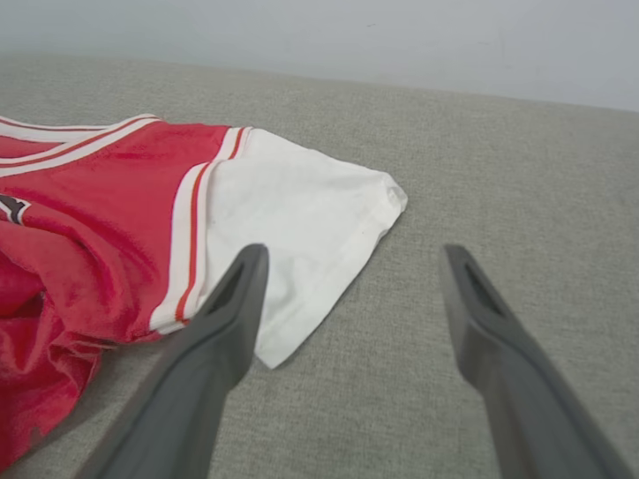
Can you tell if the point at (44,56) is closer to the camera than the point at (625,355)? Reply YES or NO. NO
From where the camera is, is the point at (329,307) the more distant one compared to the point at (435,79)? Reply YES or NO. NO
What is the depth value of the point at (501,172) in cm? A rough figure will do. ~28 centimeters
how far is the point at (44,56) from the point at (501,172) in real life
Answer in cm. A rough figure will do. ~46 centimeters
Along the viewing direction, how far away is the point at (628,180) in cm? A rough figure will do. ~28 centimeters
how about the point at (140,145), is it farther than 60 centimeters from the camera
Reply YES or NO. NO
